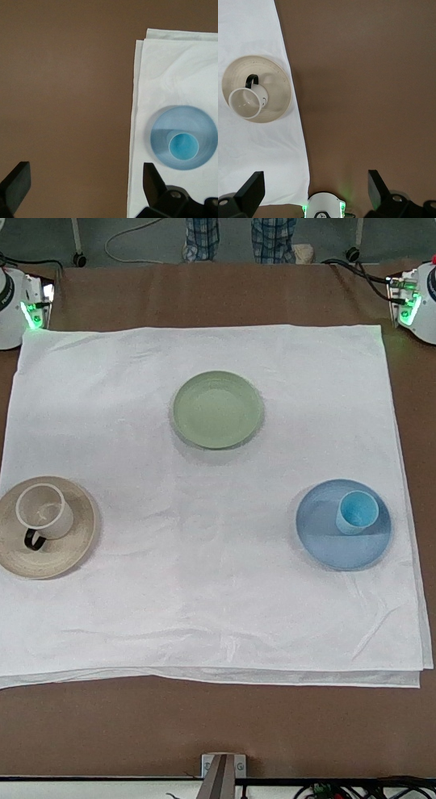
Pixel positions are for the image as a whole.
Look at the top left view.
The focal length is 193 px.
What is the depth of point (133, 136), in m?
0.608
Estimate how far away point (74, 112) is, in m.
0.622
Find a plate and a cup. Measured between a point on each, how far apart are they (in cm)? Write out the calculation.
Plate: pixel (162, 128), depth ≈ 59.1 cm
Cup: pixel (183, 146), depth ≈ 56.4 cm
Difference across the image ≈ 7.2 cm
Depth difference = 59.1 - 56.4 = 2.7 cm
Distance = √(difference across the image² + depth difference²) = √(7.2² + 2.7²) = 7.7 cm
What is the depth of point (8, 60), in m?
0.635
